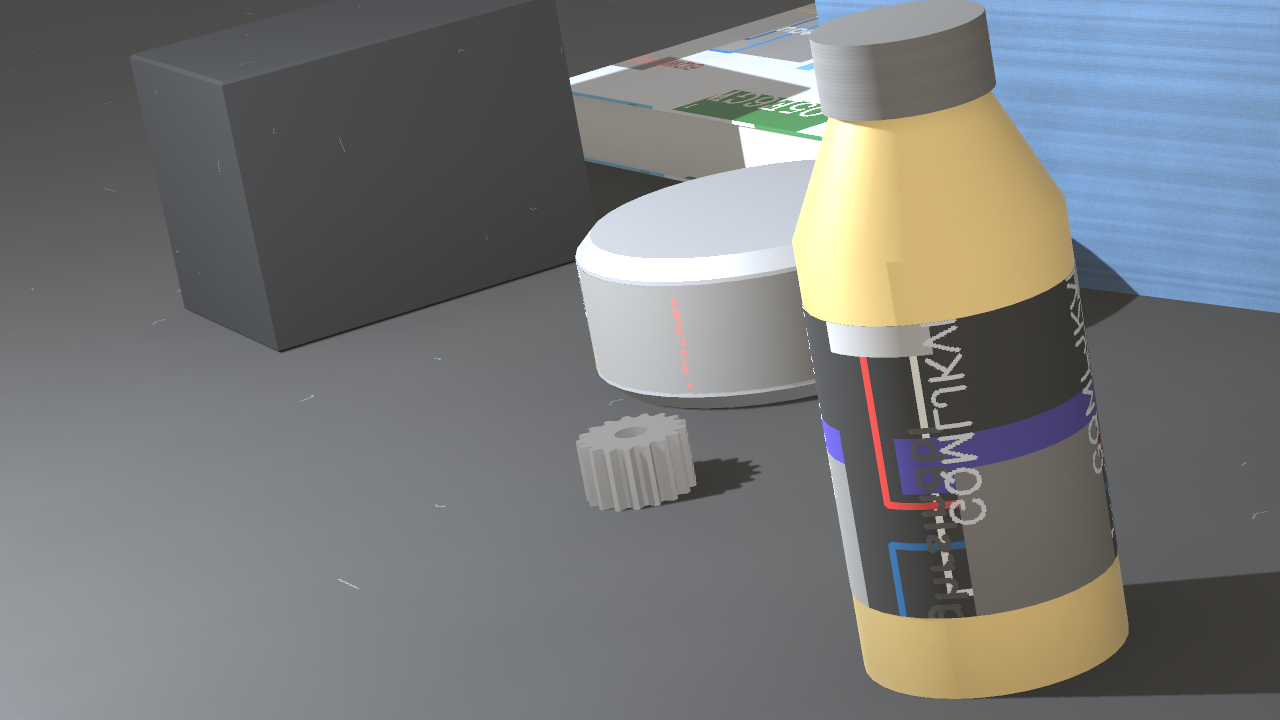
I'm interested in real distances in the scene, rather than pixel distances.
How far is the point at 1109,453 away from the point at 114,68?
67.2 centimetres

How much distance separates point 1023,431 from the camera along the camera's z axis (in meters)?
0.617

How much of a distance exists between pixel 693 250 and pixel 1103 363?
9.3 centimetres

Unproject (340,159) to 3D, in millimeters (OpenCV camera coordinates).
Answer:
(-75, -50, 919)

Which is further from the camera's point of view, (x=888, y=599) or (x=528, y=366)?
(x=528, y=366)

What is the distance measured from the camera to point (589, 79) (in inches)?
42.05

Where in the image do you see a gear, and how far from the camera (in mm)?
(636, 462), 755 mm

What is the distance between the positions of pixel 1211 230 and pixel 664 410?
12.8 cm

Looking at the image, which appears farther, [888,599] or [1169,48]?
[1169,48]

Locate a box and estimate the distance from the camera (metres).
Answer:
(364, 161), 0.922 metres

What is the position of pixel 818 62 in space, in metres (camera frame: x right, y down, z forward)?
(0.030, -0.050, 0.616)

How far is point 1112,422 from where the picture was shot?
75.6 cm

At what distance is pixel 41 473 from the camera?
33.74 inches

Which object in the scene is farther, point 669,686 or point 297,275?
point 297,275

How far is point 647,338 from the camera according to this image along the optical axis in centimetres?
81.2

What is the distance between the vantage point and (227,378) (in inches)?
35.71

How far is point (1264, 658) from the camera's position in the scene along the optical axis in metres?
0.623

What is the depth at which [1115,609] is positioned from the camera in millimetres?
638

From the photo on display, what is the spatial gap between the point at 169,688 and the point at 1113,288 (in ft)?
0.842
